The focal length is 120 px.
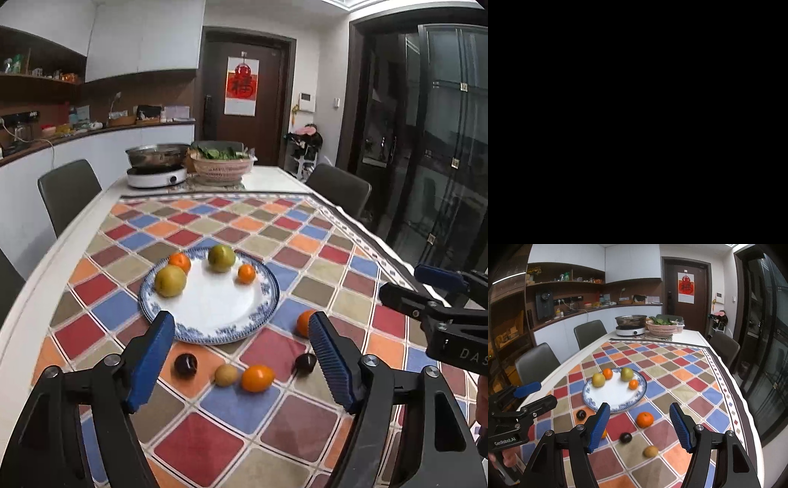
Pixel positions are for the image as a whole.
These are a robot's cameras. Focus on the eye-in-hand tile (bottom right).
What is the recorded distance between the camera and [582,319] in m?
1.21

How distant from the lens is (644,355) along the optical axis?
582mm

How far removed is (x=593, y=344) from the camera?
770 mm

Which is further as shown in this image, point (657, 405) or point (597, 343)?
point (597, 343)

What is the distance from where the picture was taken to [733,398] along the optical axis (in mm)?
305

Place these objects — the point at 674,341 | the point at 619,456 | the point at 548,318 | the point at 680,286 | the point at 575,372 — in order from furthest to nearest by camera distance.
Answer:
the point at 680,286 > the point at 548,318 > the point at 674,341 > the point at 575,372 > the point at 619,456

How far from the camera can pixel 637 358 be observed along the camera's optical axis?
21.96 inches

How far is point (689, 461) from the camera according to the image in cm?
17.6

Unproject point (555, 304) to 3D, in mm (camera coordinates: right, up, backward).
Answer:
(-1144, 927, -1043)

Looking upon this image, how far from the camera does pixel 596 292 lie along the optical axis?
180.4 cm

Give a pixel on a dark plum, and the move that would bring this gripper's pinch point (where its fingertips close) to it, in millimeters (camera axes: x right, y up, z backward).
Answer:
(625, 438), offset (-31, -101, -88)

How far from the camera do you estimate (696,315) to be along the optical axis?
6.437ft

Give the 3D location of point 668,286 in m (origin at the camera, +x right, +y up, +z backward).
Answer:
(0.582, 1.725, -1.777)

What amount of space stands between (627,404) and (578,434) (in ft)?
0.82

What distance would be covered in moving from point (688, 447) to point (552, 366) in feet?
3.32

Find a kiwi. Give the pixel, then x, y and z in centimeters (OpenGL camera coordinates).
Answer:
(651,451), at (2.2, -15.4, -19.0)

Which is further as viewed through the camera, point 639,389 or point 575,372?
point 575,372

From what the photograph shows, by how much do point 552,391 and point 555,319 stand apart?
35.90 inches

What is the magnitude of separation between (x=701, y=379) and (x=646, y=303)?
1960 mm
